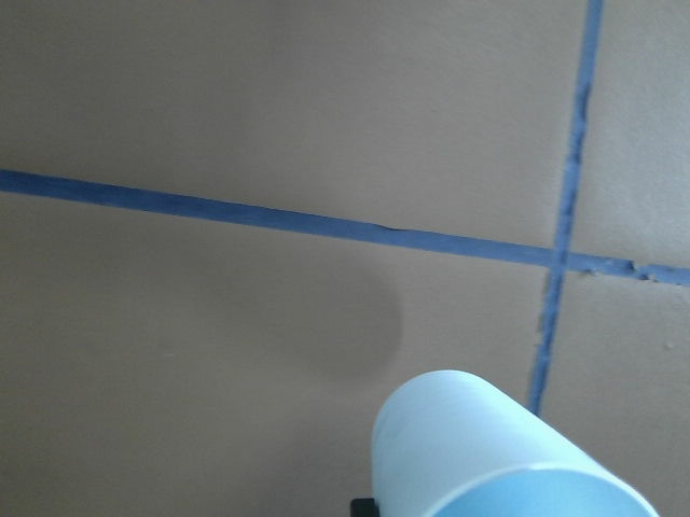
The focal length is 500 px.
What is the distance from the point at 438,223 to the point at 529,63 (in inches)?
3.89

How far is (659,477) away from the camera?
29.5cm

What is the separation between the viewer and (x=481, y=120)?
26.2 centimetres

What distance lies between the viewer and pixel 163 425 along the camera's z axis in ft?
0.792

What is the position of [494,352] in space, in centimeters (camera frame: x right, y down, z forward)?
(8.0, 4.9, 27.0)

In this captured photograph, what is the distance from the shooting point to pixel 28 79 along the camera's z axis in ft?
0.729

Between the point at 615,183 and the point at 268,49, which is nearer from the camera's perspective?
the point at 268,49

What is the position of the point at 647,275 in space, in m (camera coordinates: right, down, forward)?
(0.172, 0.008, 0.286)

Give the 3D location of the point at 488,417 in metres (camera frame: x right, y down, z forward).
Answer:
(0.049, 0.053, 0.170)

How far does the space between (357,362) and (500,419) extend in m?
0.099

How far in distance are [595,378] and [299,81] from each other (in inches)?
8.98

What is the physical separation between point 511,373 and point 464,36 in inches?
7.09

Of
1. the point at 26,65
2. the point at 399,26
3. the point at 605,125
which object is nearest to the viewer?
the point at 26,65

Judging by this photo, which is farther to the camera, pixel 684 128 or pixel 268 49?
pixel 684 128

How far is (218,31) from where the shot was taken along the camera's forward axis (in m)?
0.236

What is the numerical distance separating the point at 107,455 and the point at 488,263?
0.696ft

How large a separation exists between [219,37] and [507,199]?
166mm

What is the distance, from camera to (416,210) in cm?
25.8

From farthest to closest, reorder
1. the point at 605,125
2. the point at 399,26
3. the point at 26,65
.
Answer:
the point at 605,125, the point at 399,26, the point at 26,65

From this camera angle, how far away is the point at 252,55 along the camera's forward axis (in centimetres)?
23.9

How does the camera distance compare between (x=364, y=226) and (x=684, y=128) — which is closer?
(x=364, y=226)

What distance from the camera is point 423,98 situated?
0.839 ft

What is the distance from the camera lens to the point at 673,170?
28.5cm
